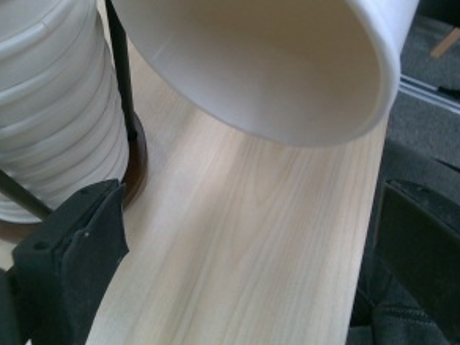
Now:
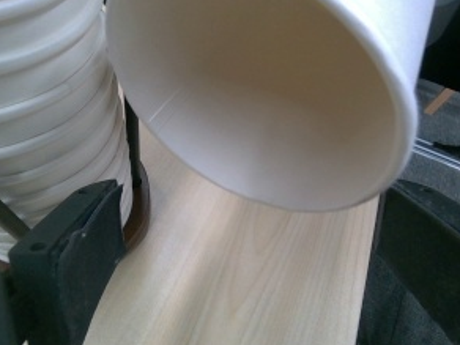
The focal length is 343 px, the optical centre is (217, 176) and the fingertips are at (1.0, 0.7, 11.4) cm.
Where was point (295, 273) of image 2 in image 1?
[296, 225]
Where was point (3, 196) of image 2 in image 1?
out of view
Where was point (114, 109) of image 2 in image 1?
[101, 53]
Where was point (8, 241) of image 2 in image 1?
[2, 200]
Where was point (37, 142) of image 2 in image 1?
[17, 92]
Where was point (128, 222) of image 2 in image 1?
[125, 177]
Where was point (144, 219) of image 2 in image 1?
[142, 173]
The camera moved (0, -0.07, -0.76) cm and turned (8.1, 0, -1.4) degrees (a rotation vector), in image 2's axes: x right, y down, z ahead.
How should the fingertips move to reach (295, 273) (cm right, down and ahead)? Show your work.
In image 1: (296, 225)
Lens distortion: small
Corrected for the turn = (296, 225) rotated by (-8.1, 0, 1.4) degrees = (297, 278)
Disparity in y = 278 − 273 = 5 px, too small to triangulate
Estimated depth ≈ 21.7 cm
Right of the camera = (x − centre x) × depth / focal length = (295 − 217) × 21.7 / 343 = 4.9 cm
Down from the camera = (y − centre y) × depth / focal length = (273 − 176) × 21.7 / 343 = 6.1 cm
Offset = (right, down, depth) − fingertips = (4.9, 6.1, 21.7) − (1.0, 0.7, 11.4) = (3.9, 5.4, 10.3) cm
Between the fingers? no
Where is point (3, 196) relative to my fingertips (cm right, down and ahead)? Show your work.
In image 1: out of view, so can't triangulate
Estimated depth ≈ 11.7 cm
Right of the camera = (x − centre x) × depth / focal length = (3 − 217) × 11.7 / 343 = -7.3 cm
Down from the camera = (y − centre y) × depth / focal length = (196 − 176) × 11.7 / 343 = 0.7 cm
Offset = (right, down, depth) − fingertips = (-7.3, 0.7, 11.7) − (1.0, 0.7, 11.4) = (-8.3, 0.0, 0.3) cm
Between the fingers? no
